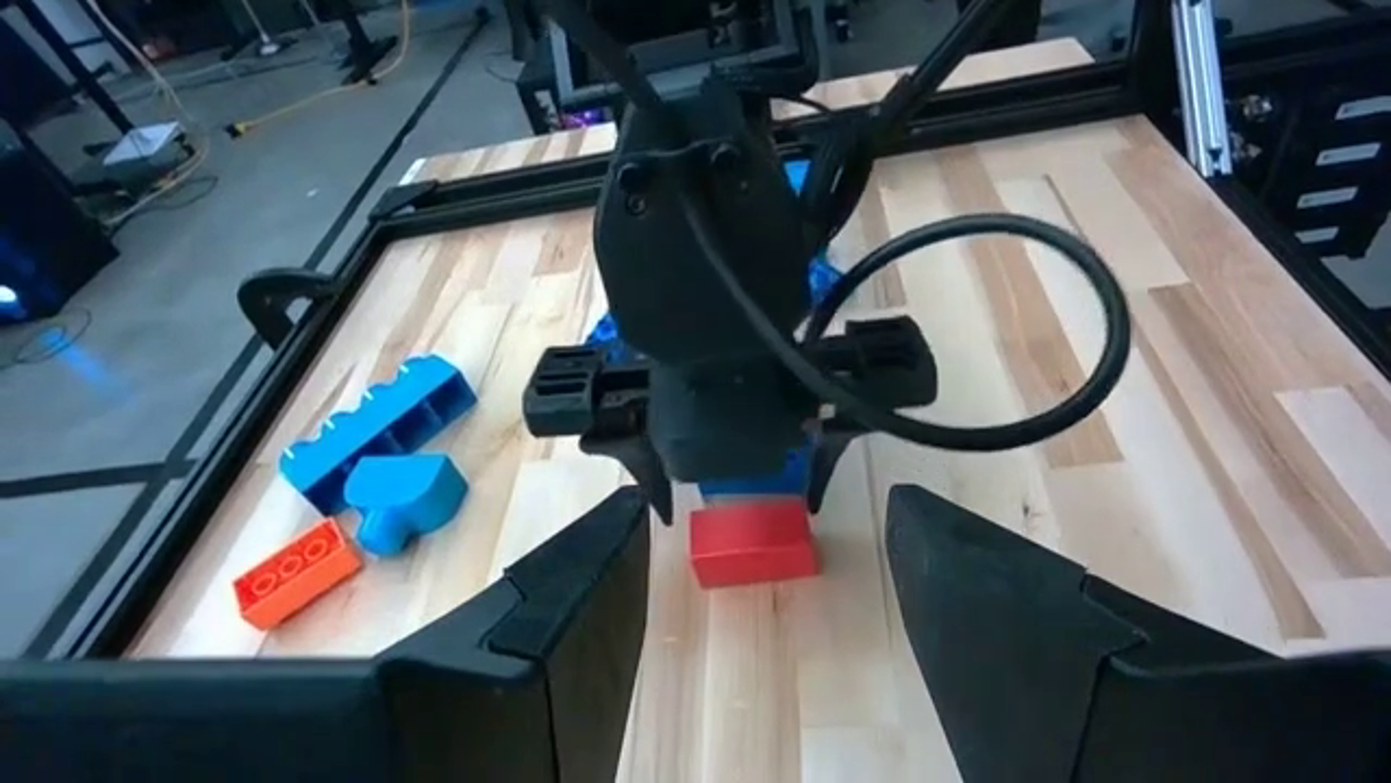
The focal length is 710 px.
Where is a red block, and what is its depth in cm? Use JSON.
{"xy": [750, 536], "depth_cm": 35.3}
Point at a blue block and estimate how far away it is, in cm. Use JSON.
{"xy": [407, 409], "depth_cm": 47.7}
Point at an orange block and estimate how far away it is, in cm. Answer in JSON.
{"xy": [296, 575], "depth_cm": 40.5}
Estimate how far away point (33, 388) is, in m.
2.40
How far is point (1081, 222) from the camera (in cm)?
51.5
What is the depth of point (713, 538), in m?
0.36
